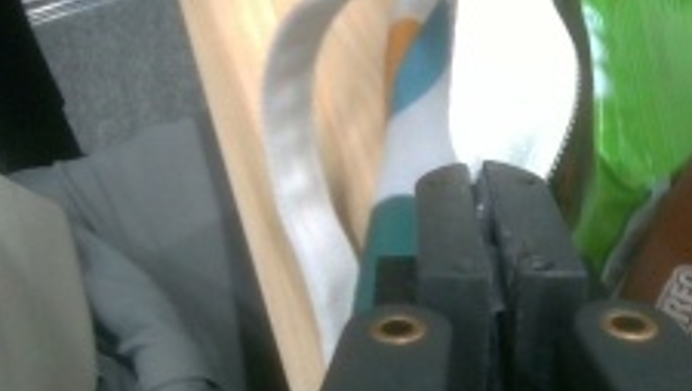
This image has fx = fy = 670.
Question: Estimate how far from the lens the point at pixel (502, 96) is.
Answer: ~0.136 m

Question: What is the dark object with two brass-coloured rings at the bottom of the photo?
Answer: A robot or hand-held gripper

Question: From the camera's point of view, is the surface at (130, 321) more than 0.68 m away? Answer yes or no.
Answer: No

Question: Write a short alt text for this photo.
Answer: A dark gripper reaches over a wooden table with several items on it, beside a person's clothed lap.

Question: In this photo, does the surface at (158, 84) lie less than 2 m from the point the shot was taken from? Answer yes or no.
Answer: Yes

Question: How far away from the viewer does the surface at (115, 167) sit?
Answer: ~0.362 m

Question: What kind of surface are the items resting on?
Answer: They are on a light wooden tabletop.

